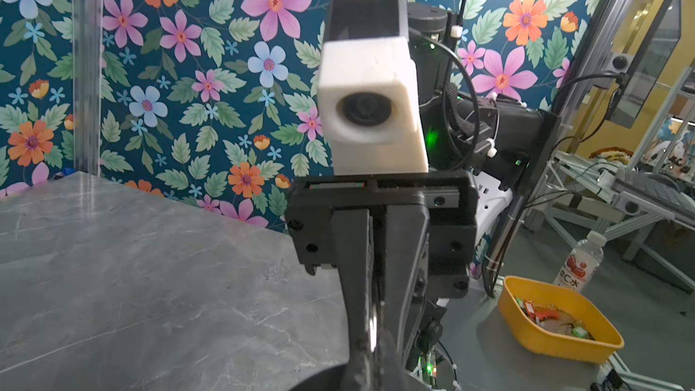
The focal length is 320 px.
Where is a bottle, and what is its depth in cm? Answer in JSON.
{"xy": [580, 263], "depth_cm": 82.1}
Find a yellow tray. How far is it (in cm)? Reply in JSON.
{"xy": [557, 346], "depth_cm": 64.1}
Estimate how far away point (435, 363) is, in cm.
52.3
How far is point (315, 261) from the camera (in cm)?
18.6
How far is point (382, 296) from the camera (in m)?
0.135
